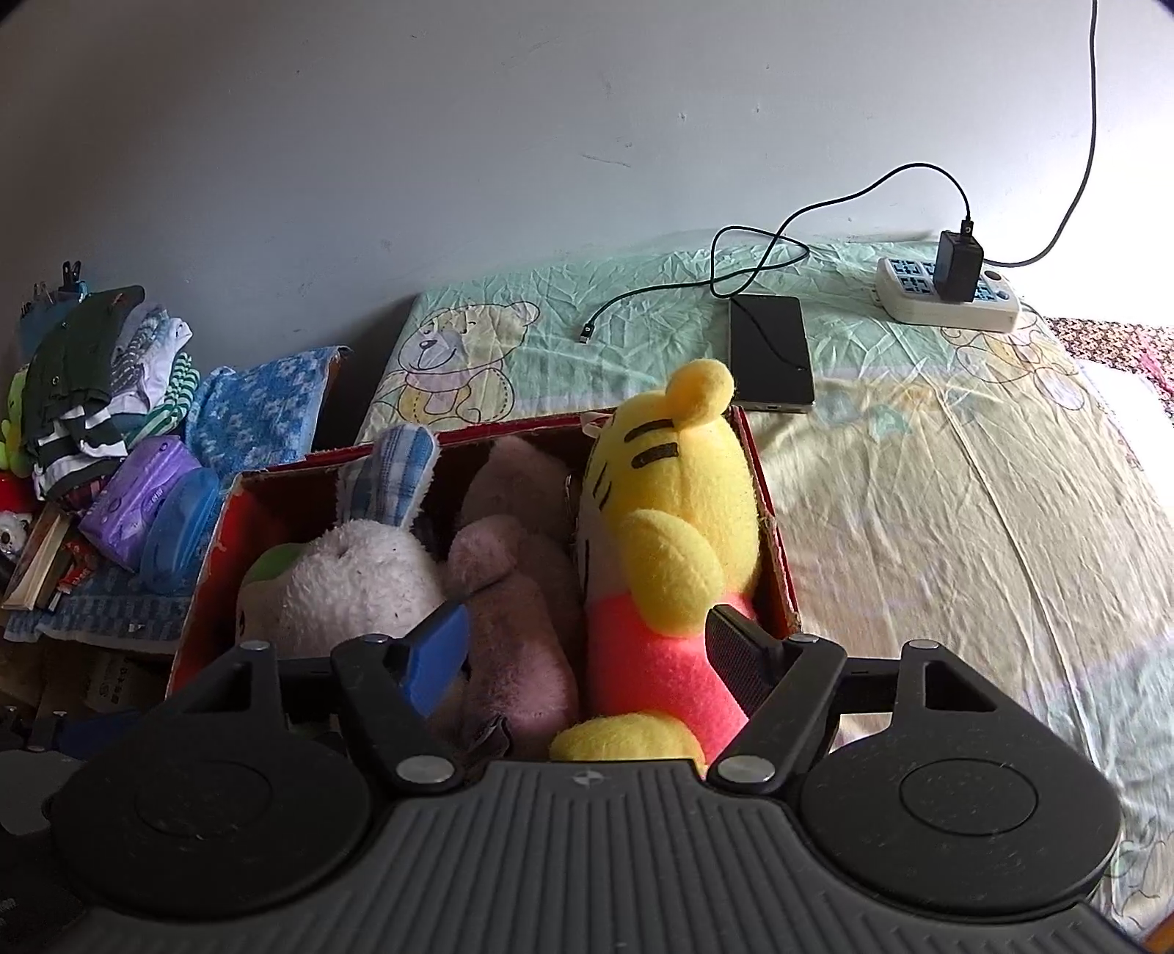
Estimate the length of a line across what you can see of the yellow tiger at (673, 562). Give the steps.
Real span ≈ 7.2 cm
Edges: (576, 554), (757, 569)
Span in pixels = √((757 − 576)² + (569 − 554)²) = 182 px
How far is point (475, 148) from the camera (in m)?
0.521
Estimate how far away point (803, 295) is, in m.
0.530
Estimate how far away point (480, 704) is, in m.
0.173
